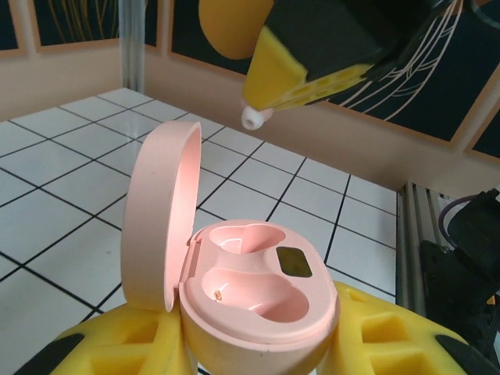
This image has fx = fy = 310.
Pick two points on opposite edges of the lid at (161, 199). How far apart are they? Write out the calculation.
True span ≈ 4.3 cm
Endpoints: (145, 307), (173, 121)
Apparent span = √((173 − 145)² + (307 − 121)²) = 188 px
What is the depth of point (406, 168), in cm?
67.4
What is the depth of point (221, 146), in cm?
64.0
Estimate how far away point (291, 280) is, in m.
0.08
